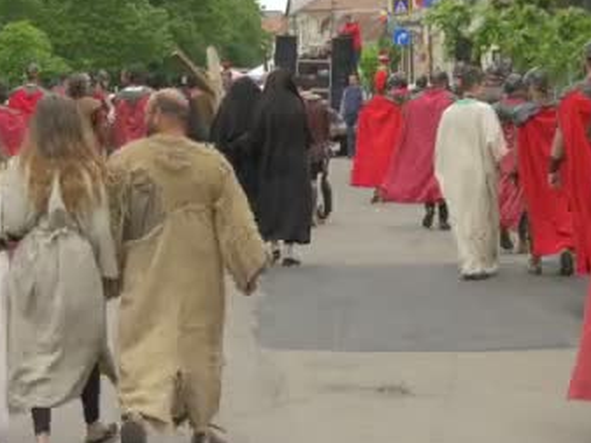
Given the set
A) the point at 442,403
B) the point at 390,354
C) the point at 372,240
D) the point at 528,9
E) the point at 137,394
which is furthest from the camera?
the point at 528,9

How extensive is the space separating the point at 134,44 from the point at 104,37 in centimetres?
127

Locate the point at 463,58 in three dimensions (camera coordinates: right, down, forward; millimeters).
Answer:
(2514, -2436, 34489)

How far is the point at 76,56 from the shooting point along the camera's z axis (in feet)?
200

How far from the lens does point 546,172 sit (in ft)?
61.7

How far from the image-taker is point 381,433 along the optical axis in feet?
35.1

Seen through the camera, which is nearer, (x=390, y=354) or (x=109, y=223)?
(x=109, y=223)

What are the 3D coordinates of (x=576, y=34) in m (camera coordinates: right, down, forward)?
(3.52, -2.35, 28.96)

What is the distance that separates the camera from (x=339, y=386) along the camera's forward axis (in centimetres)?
1242

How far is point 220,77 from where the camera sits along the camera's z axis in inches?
1095

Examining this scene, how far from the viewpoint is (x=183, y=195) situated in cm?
1001

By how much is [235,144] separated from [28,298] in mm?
9710

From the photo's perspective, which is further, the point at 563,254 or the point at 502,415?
the point at 563,254

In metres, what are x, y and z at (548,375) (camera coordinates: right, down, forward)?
(1.39, 0.85, 12.72)

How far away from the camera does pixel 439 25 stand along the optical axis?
121ft

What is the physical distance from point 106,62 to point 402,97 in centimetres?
3173

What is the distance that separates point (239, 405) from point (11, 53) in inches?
1355

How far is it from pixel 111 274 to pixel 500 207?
11.1 m

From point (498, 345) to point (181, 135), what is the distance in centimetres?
446

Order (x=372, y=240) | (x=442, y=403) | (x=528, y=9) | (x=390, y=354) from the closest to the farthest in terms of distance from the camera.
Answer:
(x=442, y=403)
(x=390, y=354)
(x=372, y=240)
(x=528, y=9)

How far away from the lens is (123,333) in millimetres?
9988

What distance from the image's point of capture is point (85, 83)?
20.8 metres

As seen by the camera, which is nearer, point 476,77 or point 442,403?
point 442,403
